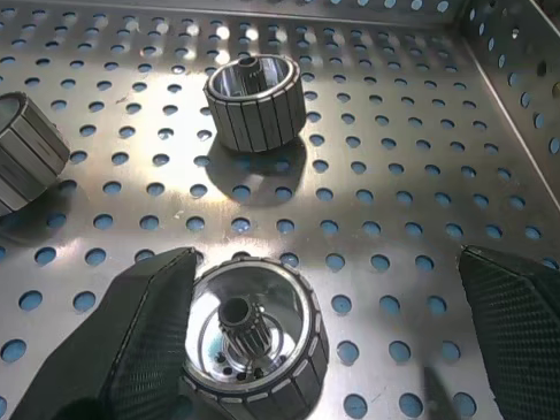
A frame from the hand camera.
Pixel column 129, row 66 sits 20.5 cm from the camera.
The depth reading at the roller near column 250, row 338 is 9.7 cm.
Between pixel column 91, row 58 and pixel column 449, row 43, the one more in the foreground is pixel column 91, row 58.
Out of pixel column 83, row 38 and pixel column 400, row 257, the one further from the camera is pixel column 83, row 38.
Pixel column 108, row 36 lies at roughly 22.0 cm from the camera.
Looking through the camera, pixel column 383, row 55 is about 23.0 cm away.
